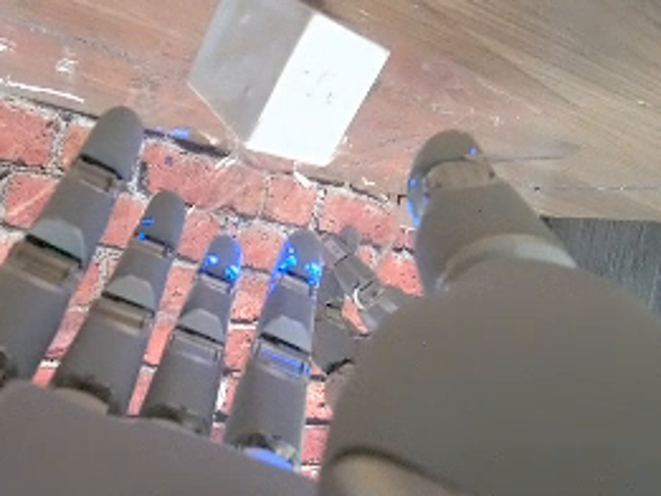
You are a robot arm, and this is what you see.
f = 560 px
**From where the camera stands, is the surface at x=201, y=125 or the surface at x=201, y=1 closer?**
surface at x=201, y=1

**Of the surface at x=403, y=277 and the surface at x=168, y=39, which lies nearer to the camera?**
surface at x=168, y=39

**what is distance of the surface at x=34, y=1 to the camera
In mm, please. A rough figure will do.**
313

